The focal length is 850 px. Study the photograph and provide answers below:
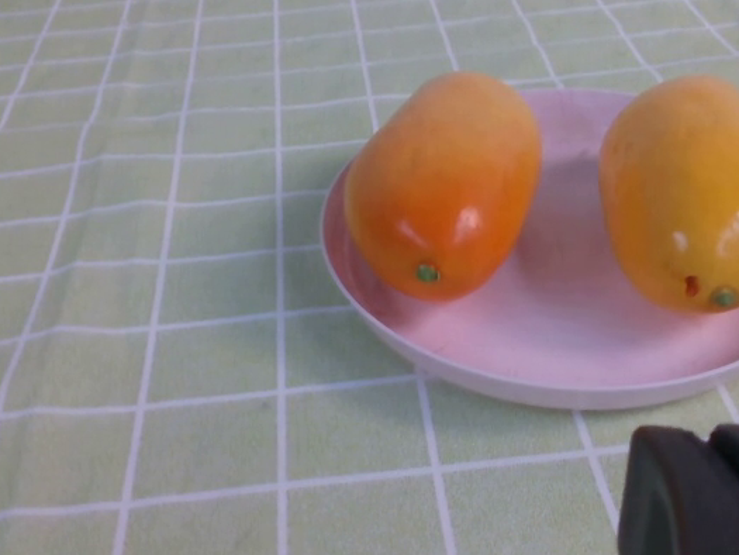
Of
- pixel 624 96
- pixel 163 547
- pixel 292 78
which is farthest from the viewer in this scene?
pixel 292 78

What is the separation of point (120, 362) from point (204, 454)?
58mm

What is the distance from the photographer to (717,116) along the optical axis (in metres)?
0.297

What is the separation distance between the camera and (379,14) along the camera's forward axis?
0.525 metres

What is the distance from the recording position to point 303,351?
1.009 feet

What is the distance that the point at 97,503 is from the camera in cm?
26.4

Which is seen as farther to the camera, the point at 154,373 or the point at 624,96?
the point at 624,96

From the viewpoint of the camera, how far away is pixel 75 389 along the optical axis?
302mm

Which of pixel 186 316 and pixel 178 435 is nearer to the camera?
pixel 178 435

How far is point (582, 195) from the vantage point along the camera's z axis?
0.363 meters

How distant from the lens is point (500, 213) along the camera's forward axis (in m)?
0.285

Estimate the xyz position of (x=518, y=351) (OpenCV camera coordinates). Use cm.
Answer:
(5.2, 2.6, 29.5)

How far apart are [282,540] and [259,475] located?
0.025 m

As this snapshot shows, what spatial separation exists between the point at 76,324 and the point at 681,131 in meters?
0.232

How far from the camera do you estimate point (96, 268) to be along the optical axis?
0.354 meters

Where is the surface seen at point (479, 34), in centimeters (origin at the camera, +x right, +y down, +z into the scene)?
(6.3, -13.9, 49.4)

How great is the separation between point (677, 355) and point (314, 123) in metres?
0.221

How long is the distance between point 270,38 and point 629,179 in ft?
0.932

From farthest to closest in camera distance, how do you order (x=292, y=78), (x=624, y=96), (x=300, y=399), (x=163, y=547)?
(x=292, y=78)
(x=624, y=96)
(x=300, y=399)
(x=163, y=547)

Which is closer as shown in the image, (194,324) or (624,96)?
(194,324)

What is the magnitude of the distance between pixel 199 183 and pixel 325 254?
106mm

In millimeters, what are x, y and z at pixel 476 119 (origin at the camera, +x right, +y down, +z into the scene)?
(38, -57, 307)

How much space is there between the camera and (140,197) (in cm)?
39.2
